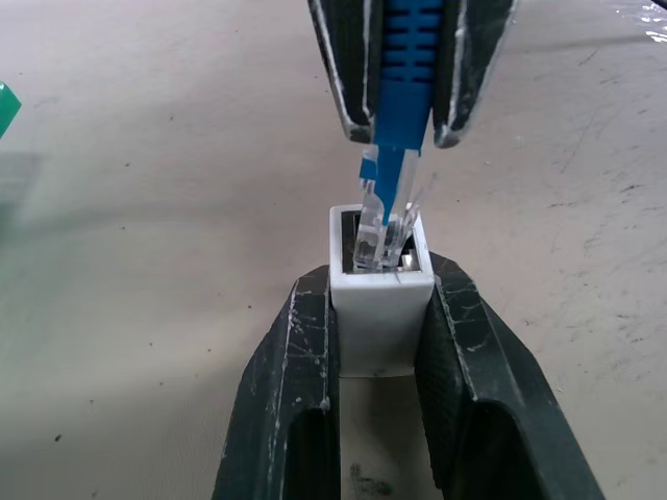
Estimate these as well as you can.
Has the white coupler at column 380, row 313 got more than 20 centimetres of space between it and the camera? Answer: Nope
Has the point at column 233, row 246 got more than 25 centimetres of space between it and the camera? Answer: Nope
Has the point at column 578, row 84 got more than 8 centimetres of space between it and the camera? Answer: Yep
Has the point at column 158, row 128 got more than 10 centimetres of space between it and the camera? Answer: Yep
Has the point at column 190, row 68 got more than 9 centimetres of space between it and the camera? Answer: Yep
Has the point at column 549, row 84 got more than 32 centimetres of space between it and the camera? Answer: Nope
